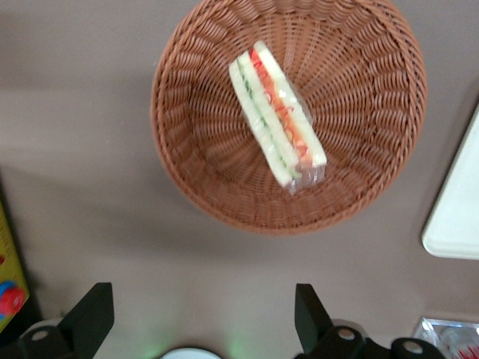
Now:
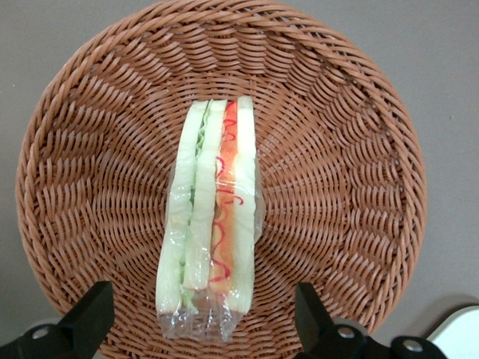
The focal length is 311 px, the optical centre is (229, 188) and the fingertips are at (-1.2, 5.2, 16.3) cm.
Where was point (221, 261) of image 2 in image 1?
[299, 145]
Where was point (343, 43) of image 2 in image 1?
out of view
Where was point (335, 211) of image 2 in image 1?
[363, 99]
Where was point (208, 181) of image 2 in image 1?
[268, 109]
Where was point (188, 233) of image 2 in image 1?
[275, 141]
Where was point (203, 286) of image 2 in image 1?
[297, 163]
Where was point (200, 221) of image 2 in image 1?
[277, 132]
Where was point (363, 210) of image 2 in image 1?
[383, 93]
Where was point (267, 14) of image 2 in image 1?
out of view
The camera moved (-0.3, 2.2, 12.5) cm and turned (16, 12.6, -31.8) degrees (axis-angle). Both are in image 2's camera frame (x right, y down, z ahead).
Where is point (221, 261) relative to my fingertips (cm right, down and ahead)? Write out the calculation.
Match in image 1: (299, 145)
Lens distortion: small
Without the rotation = (299, 145) rotated by (-16, -12.6, 31.8) degrees = (221, 253)
Disparity in y = 253 − 261 = -8 px, too small to triangulate
Estimated depth ≈ 15.7 cm
Right of the camera = (x − centre x) × depth ÷ focal length = (221 − 229) × 15.7 ÷ 311 = -0.4 cm
Down from the camera = (y − centre y) × depth ÷ focal length = (261 − 188) × 15.7 ÷ 311 = 3.7 cm
Offset = (right, down, depth) − fingertips = (-0.4, 3.7, 15.7) − (-1.2, 5.2, 16.3) = (0.8, -1.5, -0.6) cm
Would closing now pinch that exact spot? maybe
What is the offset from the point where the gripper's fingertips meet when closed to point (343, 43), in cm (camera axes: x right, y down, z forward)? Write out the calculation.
Match in image 1: out of view, so can't triangulate
Estimated depth ≈ 19.4 cm
Right of the camera = (x − centre x) × depth ÷ focal length = (343 − 229) × 19.4 ÷ 311 = 7.1 cm
Down from the camera = (y − centre y) × depth ÷ focal length = (43 − 188) × 19.4 ÷ 311 = -9.0 cm
Offset = (right, down, depth) − fingertips = (7.1, -9.0, 19.4) − (-1.2, 5.2, 16.3) = (8.3, -14.2, 3.1) cm
Would closing now pinch that exact spot? no
